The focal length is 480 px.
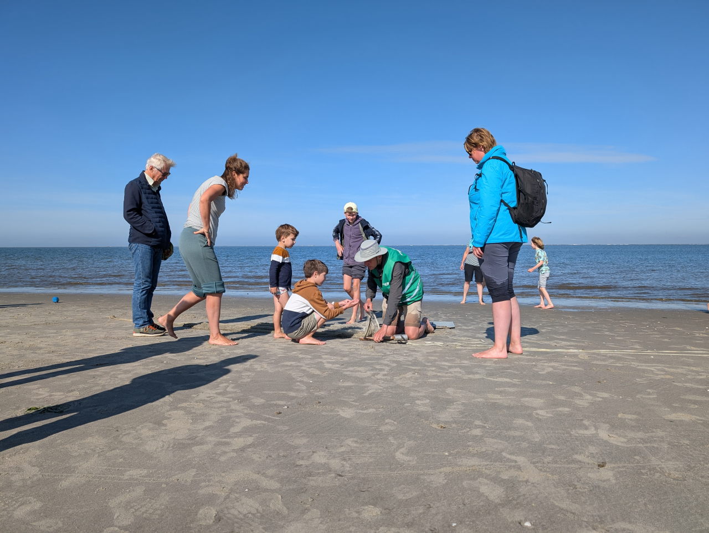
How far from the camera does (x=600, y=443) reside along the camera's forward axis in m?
2.66

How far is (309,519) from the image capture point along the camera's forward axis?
191 cm

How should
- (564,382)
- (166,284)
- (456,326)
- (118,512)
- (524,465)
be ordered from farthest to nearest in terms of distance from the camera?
1. (166,284)
2. (456,326)
3. (564,382)
4. (524,465)
5. (118,512)

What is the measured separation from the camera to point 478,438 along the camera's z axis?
107 inches

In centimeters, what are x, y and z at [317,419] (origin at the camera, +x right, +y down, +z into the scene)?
(-23, 98, 307)

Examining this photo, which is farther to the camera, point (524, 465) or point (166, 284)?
point (166, 284)

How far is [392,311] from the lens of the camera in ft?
18.4

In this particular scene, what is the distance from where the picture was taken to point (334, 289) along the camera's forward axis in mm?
15891

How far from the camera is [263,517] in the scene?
75.9 inches

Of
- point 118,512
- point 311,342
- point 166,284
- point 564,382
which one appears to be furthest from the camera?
point 166,284

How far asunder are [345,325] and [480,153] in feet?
10.7

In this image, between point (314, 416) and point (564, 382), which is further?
point (564, 382)

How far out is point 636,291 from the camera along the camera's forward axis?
15406 millimetres

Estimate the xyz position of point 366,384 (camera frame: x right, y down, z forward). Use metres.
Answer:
(0.10, 0.96, 3.91)

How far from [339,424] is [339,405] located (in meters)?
0.37

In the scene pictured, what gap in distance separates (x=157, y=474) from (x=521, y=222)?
3.86 m

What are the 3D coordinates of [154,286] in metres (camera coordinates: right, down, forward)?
(-2.56, 0.26, 6.17)

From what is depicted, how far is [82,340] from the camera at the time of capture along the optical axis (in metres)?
5.75

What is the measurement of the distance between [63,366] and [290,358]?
6.77 feet

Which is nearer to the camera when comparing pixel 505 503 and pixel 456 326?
pixel 505 503

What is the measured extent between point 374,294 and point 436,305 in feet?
17.8

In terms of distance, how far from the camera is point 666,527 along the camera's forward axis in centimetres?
184

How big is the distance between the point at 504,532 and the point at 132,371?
11.4ft
